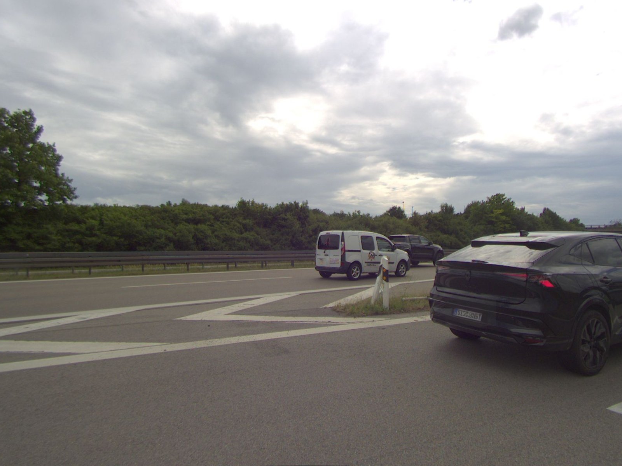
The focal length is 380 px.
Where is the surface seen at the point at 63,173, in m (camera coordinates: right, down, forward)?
(-21.99, -5.06, 33.99)

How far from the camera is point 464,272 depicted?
3.76 meters

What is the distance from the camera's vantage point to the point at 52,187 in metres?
34.9

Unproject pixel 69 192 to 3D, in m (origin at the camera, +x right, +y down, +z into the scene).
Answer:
(-21.01, -3.35, 33.36)

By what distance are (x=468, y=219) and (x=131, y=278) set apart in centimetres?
7588

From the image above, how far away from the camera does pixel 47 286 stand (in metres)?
10.7

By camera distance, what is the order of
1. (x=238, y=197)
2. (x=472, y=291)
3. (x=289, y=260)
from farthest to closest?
(x=238, y=197) > (x=289, y=260) > (x=472, y=291)

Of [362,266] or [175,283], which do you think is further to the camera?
[362,266]

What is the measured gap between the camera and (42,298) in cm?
838

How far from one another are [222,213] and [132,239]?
11173 millimetres

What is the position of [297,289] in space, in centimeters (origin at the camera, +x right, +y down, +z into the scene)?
(-36, 148, 1031)

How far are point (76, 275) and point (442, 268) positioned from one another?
14.2 metres

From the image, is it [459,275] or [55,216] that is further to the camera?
[55,216]

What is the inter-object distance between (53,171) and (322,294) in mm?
31087

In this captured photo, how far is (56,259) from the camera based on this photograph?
561 inches

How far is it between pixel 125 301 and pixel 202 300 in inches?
61.7

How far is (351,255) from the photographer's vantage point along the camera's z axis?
13876 mm

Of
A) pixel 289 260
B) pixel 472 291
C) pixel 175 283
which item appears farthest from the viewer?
pixel 289 260

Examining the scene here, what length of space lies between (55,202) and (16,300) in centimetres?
2838

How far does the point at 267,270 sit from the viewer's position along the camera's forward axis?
16.8 m

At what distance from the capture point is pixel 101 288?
397 inches

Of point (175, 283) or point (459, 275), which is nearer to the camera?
point (459, 275)

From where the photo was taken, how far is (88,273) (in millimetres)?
14486
